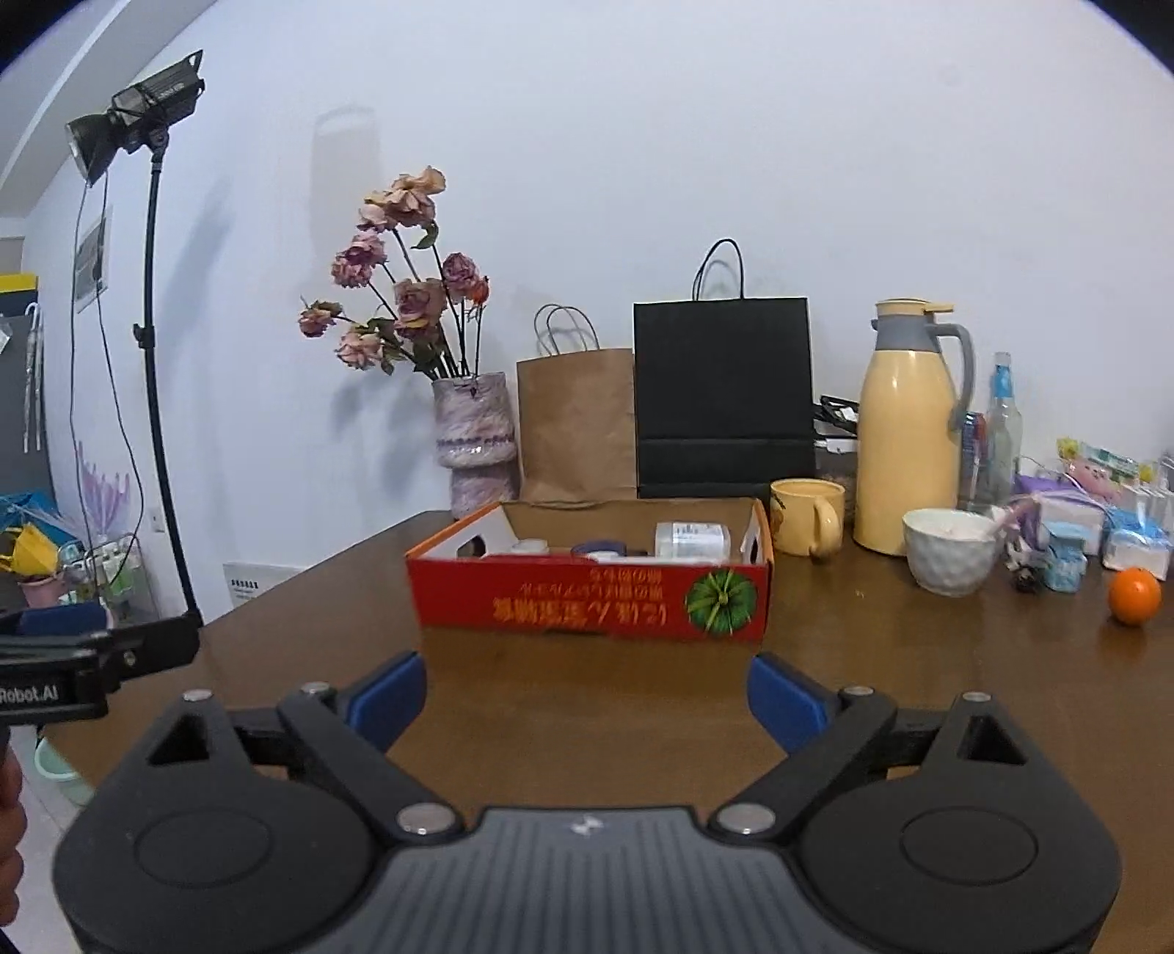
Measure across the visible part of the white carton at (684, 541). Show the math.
Physical span: about 8.2 cm
Opposite edges: (654, 540), (730, 543)
Span in the image = sqrt((730 - 654)^2 + (543 - 540)^2) = 76 px
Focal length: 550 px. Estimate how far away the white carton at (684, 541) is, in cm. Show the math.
Distance from the camera = focal length * physical span / span in the image = 550 * 8.2 / 76 = 59.3 cm
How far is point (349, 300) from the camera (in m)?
0.96
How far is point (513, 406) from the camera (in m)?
0.92
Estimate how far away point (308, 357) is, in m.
1.03
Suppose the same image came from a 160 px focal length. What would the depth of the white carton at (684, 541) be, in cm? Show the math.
Distance from the camera = focal length * physical span / span in the image = 160 * 8.2 / 76 = 17.3 cm
